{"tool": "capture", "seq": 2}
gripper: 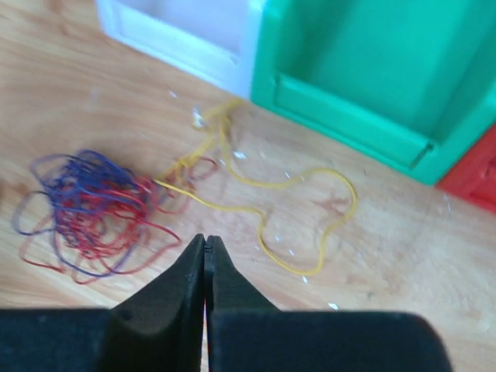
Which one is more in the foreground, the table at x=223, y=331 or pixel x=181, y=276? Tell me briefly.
It's the table at x=223, y=331.

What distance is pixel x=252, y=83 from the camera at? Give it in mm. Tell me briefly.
About 237 millimeters.

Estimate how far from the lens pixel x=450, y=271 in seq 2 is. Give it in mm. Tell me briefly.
It's roughly 254 millimeters from the lens.

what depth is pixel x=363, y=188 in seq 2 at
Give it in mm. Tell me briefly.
The depth is 265 millimeters.

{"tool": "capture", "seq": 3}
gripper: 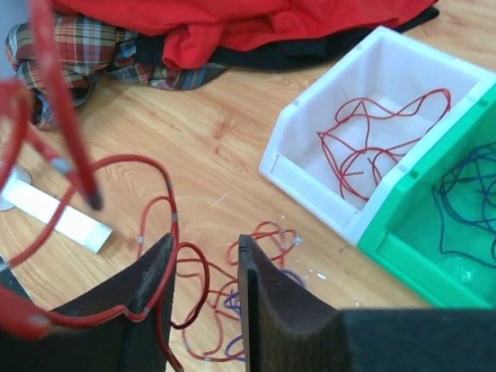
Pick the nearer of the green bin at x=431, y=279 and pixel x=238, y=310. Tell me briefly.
The green bin at x=431, y=279 is closer.

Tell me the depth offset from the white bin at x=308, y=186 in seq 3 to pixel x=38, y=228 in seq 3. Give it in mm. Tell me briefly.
by 81 millimeters

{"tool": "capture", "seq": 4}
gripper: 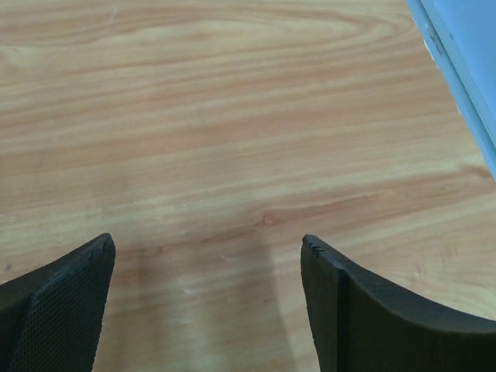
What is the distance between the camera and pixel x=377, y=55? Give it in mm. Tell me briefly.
Roughly 250 millimeters from the viewpoint.

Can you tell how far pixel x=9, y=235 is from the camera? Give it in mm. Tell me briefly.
157 millimeters.

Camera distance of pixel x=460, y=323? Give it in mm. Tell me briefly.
I'd estimate 68 millimeters.

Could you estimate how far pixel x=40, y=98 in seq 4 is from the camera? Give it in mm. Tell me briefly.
Maybe 182 millimeters.

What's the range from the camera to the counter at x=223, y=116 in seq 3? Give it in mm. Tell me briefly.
It's 474 millimeters away.

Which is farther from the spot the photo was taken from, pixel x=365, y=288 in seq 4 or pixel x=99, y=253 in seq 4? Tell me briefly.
Pixel x=99, y=253 in seq 4 is farther.

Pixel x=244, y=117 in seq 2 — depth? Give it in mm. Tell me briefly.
It's 283 millimeters away.

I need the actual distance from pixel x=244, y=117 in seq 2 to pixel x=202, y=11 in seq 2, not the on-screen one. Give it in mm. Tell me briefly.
About 86 millimeters.

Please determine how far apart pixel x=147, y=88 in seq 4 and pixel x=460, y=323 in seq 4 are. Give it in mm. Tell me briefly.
~175 millimeters

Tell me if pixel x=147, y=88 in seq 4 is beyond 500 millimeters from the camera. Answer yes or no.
No

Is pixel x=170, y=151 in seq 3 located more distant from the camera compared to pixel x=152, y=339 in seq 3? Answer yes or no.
Yes

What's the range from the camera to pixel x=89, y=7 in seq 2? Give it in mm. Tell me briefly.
Close to 310 millimeters.

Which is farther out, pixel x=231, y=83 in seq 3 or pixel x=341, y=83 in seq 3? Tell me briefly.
The more distant is pixel x=231, y=83 in seq 3.

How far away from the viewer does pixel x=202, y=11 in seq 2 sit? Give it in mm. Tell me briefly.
Roughly 287 millimeters.

